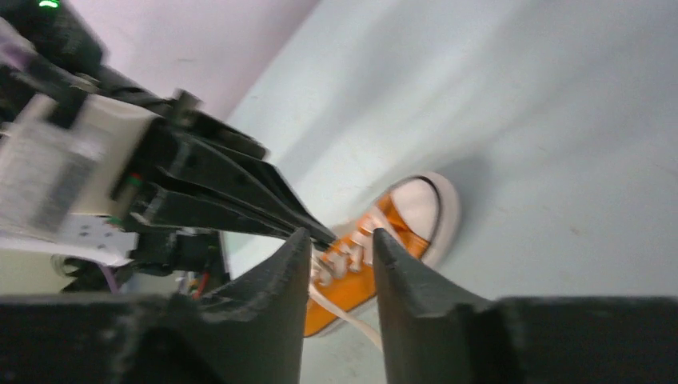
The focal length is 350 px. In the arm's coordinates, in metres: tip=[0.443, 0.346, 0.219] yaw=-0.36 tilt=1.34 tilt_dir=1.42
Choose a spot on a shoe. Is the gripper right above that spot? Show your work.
Shoe: at (415, 210)
Spot straight below the gripper: (504, 278)
Error right in the image ~ -0.052 m
Error up in the image ~ 0.063 m
Image right, in the arm's axes = (cos(yaw), sin(yaw)) = (cos(-0.36), sin(-0.36)) = (0.936, -0.352)
Image up, in the arm's axes = (-sin(yaw), cos(yaw)) = (0.352, 0.936)
Move = error right * image right + error up * image up = -0.052 * (0.936, -0.352) + 0.063 * (0.352, 0.936) = (-0.026, 0.077) m
New position = tip + move = (0.443, 0.346) + (-0.026, 0.077) = (0.417, 0.423) m
Length of the move = sqrt((-0.026)**2 + 0.077**2) = 0.081 m
Lined up (within 0.02 m)? 0.081 >= 0.02, so no
